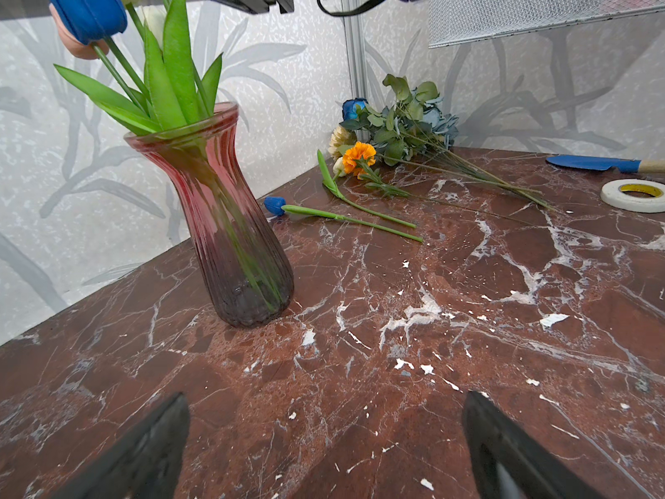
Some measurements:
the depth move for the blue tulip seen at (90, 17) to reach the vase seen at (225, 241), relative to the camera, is farther
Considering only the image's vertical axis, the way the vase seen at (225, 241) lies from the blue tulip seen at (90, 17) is down.
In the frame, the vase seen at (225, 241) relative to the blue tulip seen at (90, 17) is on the right.
